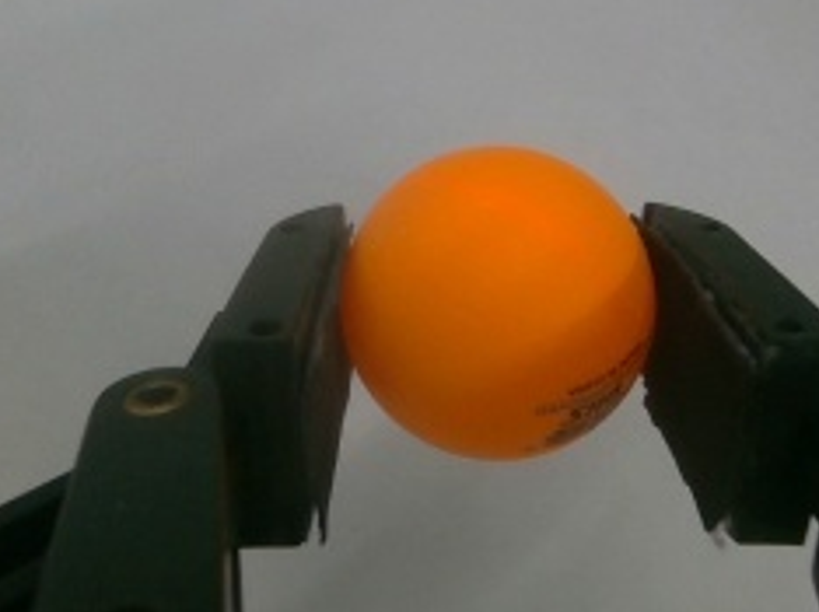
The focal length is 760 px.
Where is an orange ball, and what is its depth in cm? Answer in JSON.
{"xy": [498, 299], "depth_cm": 7.5}
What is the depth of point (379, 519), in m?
0.160
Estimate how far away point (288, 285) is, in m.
0.082
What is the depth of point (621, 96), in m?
0.233
